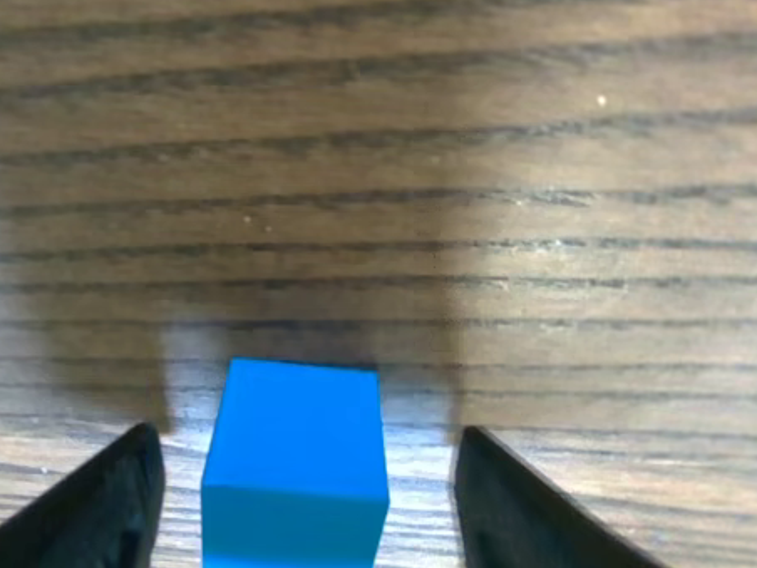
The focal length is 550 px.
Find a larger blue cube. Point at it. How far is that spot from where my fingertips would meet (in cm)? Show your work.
Where the fingertips would meet: at (305, 454), depth ≈ 9.9 cm
Larger blue cube: at (297, 475), depth ≈ 7.8 cm
Forward = object depth − fingertip depth = 7.8 − 9.9 = -2.1 cm
Right of the fingertips ≈ -0.1 cm
Down from the fingertips ≈ -0.4 cm
Total distance = √(forward² + right² + down²) = √((-2.1)² + (-0.1)² + (-0.4)²) = 2.1 cm
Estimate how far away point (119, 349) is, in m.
0.10
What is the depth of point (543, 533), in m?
0.07
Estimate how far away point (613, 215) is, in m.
0.08
